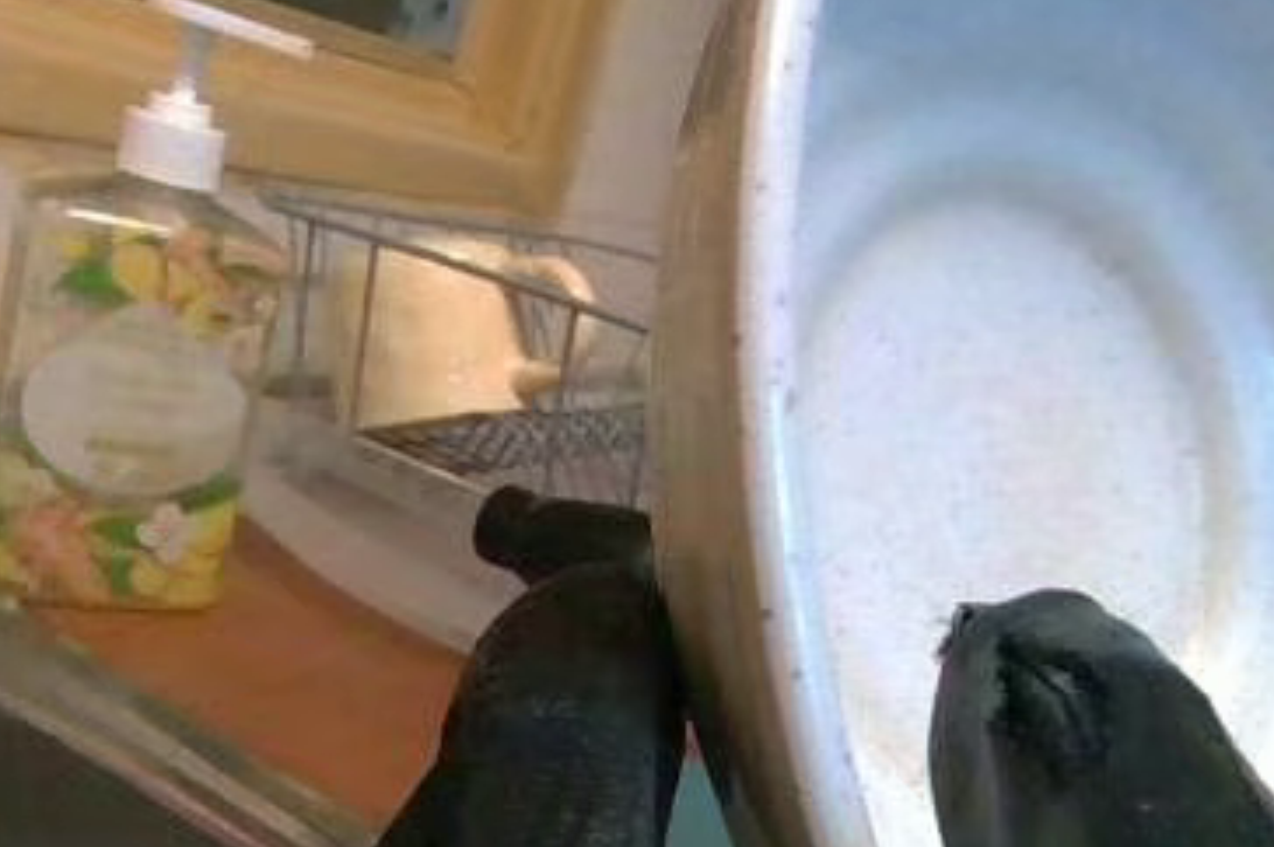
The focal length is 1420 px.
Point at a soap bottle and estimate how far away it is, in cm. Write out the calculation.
Position in the image: (148, 288)
Edge pixels: (80, 603), (200, 6)
Span in the image = √((200 − 80)² + (603 − 6)²) = 609 px
Physical span ≈ 17.9 cm
Depth = focal length × physical span / span in the image = 1420 × 17.9 / 609 = 41.7 cm
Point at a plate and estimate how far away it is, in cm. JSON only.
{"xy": [1128, 253], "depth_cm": 16.4}
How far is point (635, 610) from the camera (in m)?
0.088
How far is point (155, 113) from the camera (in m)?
0.410
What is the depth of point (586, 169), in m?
0.816
